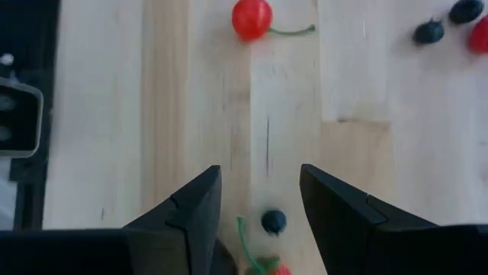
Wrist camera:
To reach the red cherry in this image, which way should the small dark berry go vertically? up
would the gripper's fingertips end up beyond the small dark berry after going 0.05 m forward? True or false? True.
